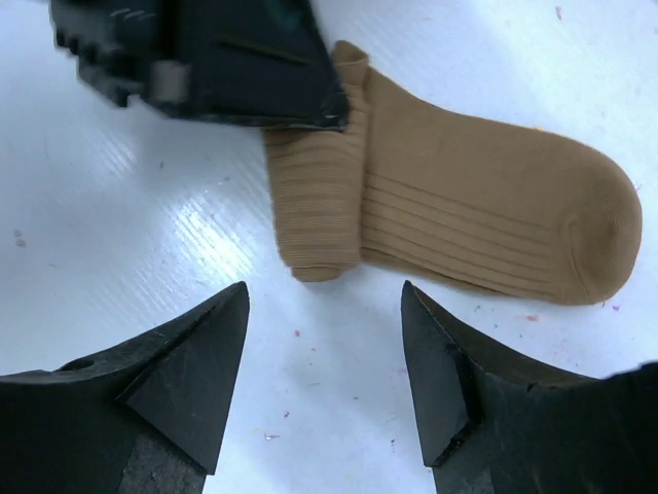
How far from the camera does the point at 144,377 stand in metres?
0.073

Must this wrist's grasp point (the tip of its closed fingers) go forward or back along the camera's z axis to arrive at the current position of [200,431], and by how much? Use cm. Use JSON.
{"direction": "back", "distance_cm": 4.8}

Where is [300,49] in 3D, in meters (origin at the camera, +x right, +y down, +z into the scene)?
(-0.013, -0.068, 0.140)

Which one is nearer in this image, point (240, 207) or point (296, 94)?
point (296, 94)

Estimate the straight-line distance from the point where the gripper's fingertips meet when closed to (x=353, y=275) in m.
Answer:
0.055

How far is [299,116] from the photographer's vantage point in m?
0.151

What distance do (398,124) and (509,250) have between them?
80 mm

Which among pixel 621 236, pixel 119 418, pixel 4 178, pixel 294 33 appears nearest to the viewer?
pixel 119 418

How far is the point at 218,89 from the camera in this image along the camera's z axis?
11.5cm

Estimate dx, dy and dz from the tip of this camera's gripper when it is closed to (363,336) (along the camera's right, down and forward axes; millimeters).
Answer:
(18, 27, 54)

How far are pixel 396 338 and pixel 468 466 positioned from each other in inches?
5.13

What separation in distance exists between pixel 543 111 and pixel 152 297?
8.49 inches

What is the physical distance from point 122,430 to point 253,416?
153 mm

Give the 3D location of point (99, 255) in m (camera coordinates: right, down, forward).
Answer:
(-0.122, 0.006, 0.205)

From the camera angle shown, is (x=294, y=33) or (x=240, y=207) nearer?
(x=294, y=33)

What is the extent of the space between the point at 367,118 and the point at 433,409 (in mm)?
134

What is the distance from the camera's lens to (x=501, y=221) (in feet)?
0.621

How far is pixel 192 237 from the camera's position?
203 millimetres

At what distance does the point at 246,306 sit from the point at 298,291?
0.056 meters

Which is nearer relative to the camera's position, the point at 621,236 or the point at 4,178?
the point at 621,236

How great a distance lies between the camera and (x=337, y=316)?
0.667 ft

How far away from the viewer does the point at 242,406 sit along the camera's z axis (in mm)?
207

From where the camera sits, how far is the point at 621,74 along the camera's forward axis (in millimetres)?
194

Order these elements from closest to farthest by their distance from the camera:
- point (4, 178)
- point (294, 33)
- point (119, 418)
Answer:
point (119, 418)
point (294, 33)
point (4, 178)

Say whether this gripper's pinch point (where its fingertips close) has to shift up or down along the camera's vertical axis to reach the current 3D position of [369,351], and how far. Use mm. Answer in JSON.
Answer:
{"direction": "down", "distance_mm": 35}

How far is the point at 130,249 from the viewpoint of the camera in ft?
0.671

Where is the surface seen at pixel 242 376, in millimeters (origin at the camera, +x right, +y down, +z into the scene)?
(-49, 67, 206)
